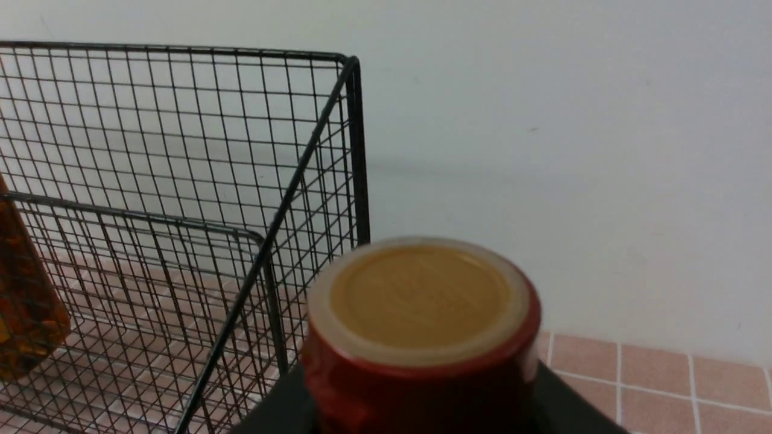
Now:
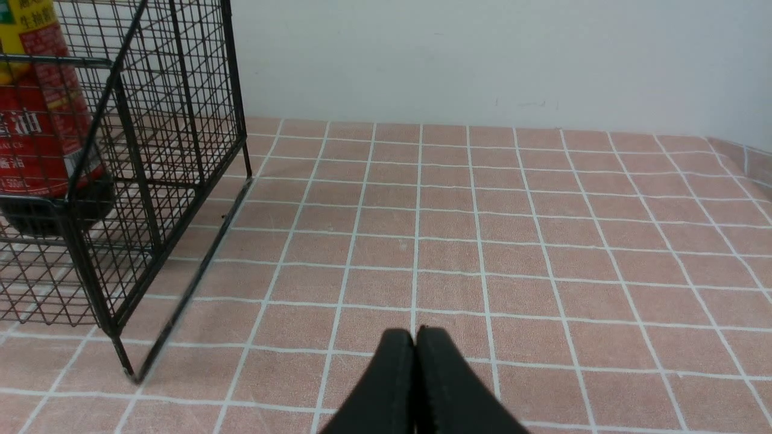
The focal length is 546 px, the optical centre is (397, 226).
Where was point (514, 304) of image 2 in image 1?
out of view
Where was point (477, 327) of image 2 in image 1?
out of view
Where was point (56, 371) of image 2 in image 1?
out of view
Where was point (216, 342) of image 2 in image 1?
out of view
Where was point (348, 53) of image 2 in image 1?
[527, 251]
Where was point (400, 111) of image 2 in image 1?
[591, 323]
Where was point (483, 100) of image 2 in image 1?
[718, 326]
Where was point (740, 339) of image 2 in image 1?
out of view
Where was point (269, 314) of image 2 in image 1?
out of view
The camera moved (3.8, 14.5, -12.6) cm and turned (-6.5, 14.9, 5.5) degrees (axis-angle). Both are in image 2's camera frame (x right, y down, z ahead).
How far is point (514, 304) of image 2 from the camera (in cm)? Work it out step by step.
Match in image 1: out of view, so can't triangulate
Estimated depth ≈ 37.7 cm
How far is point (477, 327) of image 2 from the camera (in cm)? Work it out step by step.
Match in image 1: out of view, so can't triangulate
Estimated depth ≈ 35.8 cm
